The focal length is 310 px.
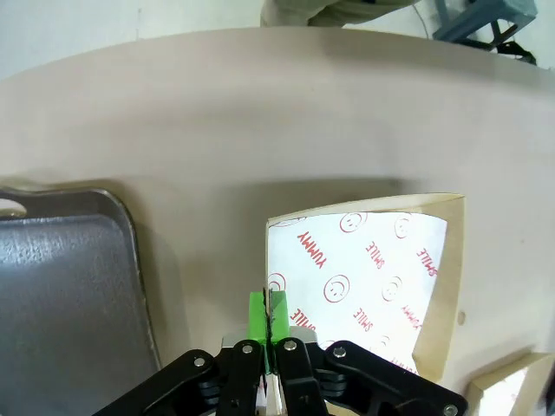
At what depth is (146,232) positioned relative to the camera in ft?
0.664

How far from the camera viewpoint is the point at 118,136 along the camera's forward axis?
0.192m

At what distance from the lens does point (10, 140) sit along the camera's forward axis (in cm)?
18.2

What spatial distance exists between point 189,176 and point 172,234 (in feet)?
0.135

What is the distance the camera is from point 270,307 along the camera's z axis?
0.424ft

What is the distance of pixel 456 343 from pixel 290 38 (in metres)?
0.294

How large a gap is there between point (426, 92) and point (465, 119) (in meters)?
0.042

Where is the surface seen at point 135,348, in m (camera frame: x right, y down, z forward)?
(-0.108, 0.105, 0.208)

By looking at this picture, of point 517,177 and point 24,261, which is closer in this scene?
point 24,261

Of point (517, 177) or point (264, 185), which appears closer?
point (264, 185)

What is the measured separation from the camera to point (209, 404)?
0.093 meters

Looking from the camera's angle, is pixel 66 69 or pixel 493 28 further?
pixel 493 28

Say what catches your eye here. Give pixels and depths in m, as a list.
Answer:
- cardboard box [453,259]: 0.181 m

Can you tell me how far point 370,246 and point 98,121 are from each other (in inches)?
7.78

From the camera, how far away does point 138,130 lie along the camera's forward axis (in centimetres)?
19.3

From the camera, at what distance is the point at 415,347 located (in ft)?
0.638

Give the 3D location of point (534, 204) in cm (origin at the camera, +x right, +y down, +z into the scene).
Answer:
(25.2, -0.7, 23.3)

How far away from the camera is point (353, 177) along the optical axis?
8.31 inches
